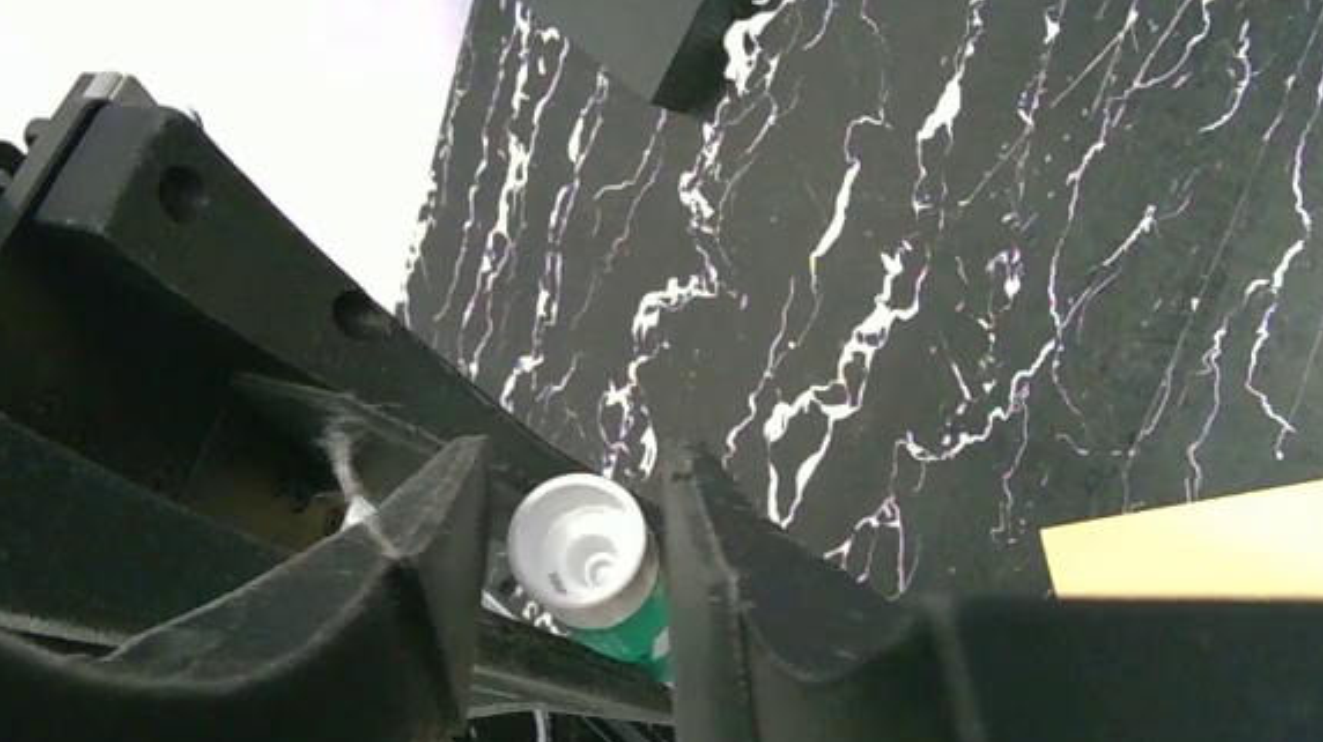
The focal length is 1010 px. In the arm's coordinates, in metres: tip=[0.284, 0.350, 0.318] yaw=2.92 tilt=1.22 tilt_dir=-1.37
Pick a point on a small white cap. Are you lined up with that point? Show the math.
Small white cap: at (577, 537)
Where the gripper would land if it went straight down: (1218, 475)
Offset right in the image ~ 0.006 m (measured parallel to the ground, though from here the point appears left of the landing spot)
Offset up in the image ~ -0.011 m
Image right, in the arm's axes = (cos(yaw), sin(yaw)) = (cos(2.92), sin(2.92)) = (-0.976, 0.220)
Image up, in the arm's axes = (-sin(yaw), cos(yaw)) = (-0.220, -0.976)
Move = offset right * image right + offset up * image up = 0.006 * (-0.976, 0.220) + (-0.011) * (-0.220, -0.976) = (-0.003, 0.012) m
New position = tip + move = (0.284, 0.350) + (-0.003, 0.012) = (0.281, 0.362) m
Length of the move = sqrt((-0.003)**2 + 0.012**2) = 0.012 m
Lined up (within 0.02 m)? 0.012 < 0.02, so yes
